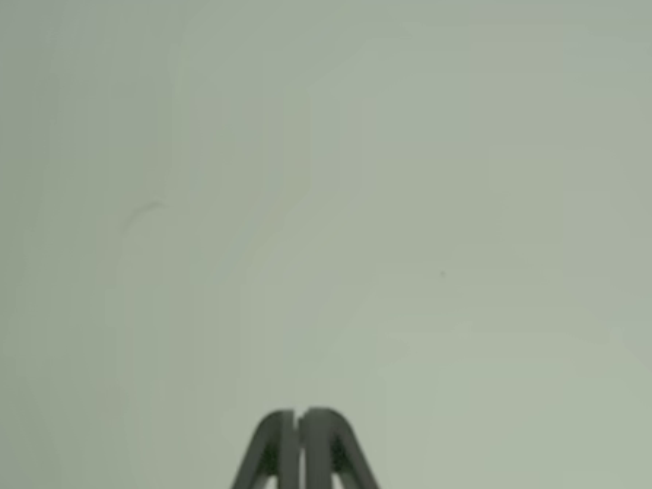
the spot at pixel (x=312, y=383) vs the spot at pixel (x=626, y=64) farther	spot at pixel (x=312, y=383)
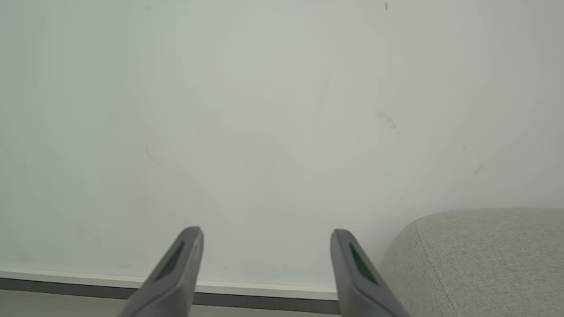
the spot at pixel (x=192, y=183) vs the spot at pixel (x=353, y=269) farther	spot at pixel (x=192, y=183)
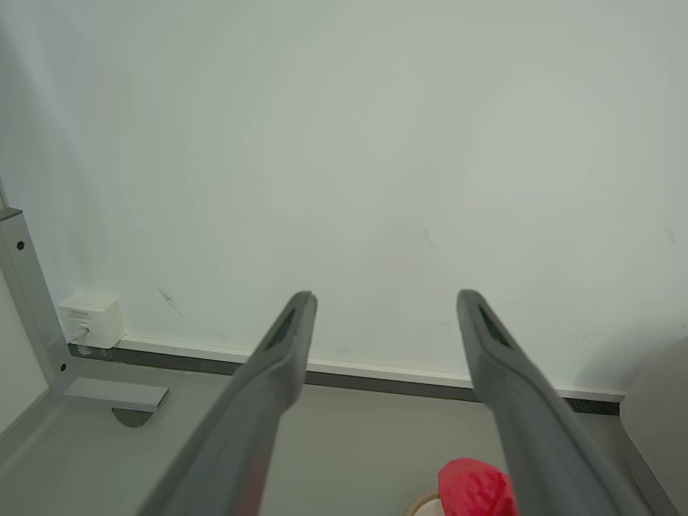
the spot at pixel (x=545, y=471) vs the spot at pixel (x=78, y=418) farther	spot at pixel (x=78, y=418)
